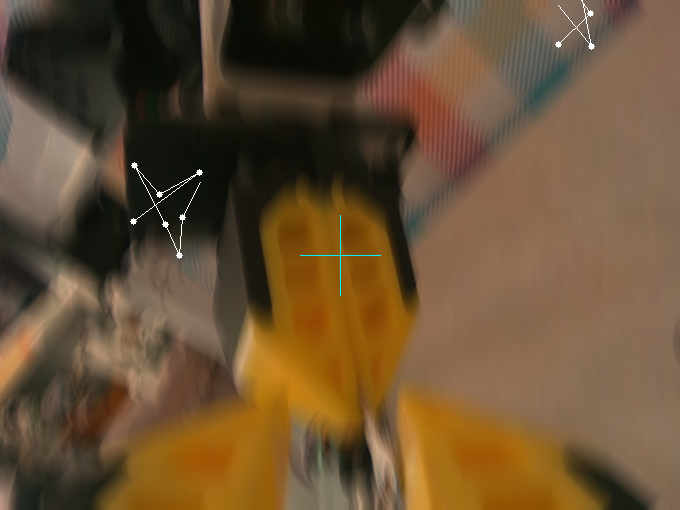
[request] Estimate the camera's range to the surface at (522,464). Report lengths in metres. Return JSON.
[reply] {"answer_m": 0.063}
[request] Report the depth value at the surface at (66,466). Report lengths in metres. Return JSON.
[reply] {"answer_m": 2.284}
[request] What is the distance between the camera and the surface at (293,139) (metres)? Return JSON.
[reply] {"answer_m": 0.123}
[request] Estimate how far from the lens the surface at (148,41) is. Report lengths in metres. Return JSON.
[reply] {"answer_m": 0.193}
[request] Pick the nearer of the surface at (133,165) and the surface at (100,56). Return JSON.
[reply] {"answer": "surface at (133,165)"}
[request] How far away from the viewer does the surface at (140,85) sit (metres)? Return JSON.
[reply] {"answer_m": 0.197}
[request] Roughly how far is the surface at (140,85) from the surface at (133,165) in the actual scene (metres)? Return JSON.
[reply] {"answer_m": 0.107}
